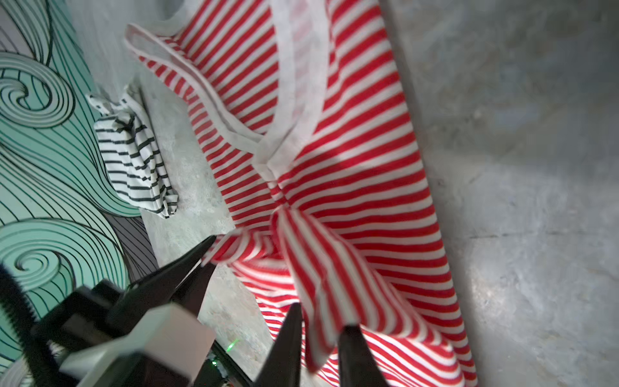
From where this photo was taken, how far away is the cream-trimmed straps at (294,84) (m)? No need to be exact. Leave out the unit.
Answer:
0.13
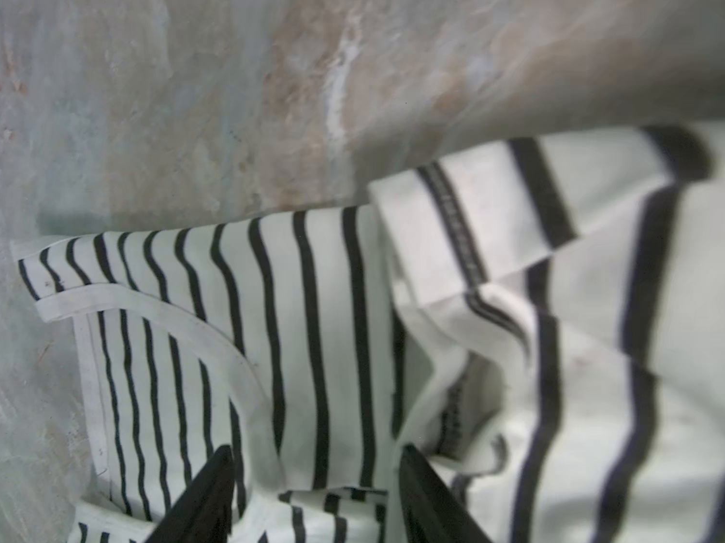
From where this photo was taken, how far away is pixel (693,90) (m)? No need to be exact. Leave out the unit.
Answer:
0.08
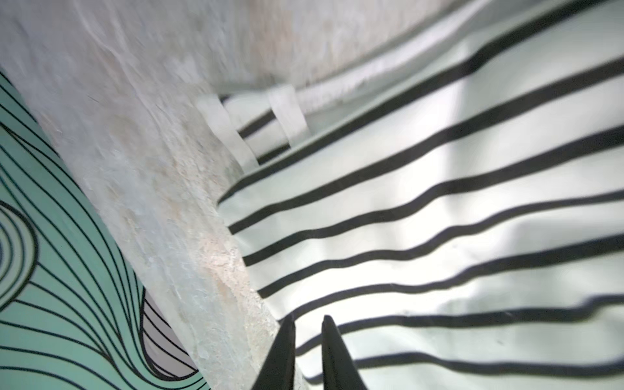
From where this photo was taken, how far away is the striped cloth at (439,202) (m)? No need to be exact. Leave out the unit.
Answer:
0.09
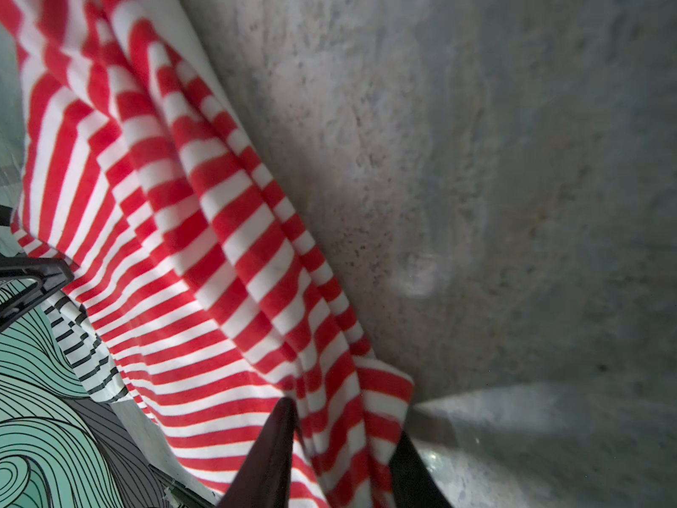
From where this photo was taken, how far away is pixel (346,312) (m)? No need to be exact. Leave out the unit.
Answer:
0.08
